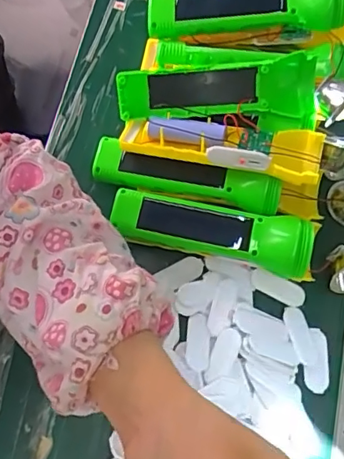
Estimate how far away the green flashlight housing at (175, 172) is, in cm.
42.5
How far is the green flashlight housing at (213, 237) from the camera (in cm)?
41.4
